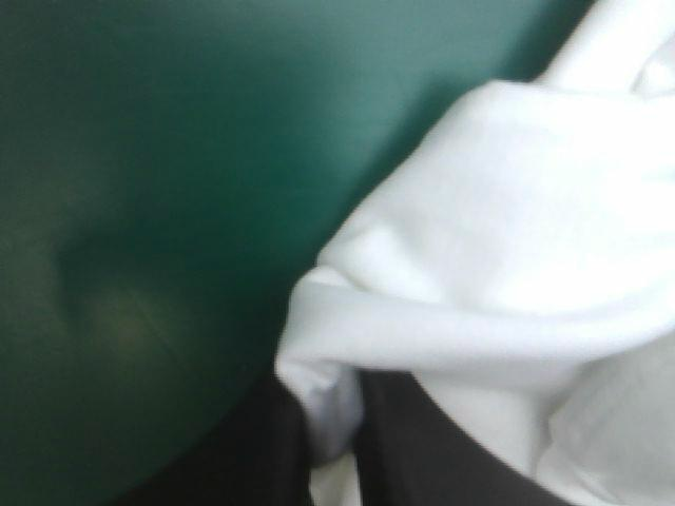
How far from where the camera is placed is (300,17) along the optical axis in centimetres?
9.9

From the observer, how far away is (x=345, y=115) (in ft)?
0.344

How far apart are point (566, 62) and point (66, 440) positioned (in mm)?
136

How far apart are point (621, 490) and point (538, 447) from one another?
19 mm

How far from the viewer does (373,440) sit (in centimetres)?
7.9

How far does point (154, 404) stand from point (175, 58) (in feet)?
0.253

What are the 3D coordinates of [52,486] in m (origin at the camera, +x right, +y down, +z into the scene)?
(-0.067, 0.062, 0.126)

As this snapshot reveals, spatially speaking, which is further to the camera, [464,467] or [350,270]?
[350,270]

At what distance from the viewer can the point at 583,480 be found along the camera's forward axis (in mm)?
117

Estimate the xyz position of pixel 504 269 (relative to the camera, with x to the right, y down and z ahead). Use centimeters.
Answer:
(3.4, 0.8, 10.4)

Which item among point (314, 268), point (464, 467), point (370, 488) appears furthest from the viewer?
point (314, 268)

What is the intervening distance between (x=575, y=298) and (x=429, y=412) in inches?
1.72

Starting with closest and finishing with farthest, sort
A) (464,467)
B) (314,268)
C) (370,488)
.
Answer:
1. (464,467)
2. (370,488)
3. (314,268)

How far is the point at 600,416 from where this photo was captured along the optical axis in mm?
112

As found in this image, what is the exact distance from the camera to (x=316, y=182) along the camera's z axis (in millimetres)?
109

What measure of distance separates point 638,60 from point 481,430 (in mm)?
84

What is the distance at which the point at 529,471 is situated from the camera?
0.120 meters

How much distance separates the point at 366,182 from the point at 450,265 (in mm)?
24

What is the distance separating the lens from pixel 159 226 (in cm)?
10.9

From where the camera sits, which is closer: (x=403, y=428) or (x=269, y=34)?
(x=403, y=428)

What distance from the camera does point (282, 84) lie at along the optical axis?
102mm

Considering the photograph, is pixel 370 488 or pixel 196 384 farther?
pixel 196 384

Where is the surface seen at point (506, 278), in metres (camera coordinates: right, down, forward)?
(0.034, 0.010, 0.104)
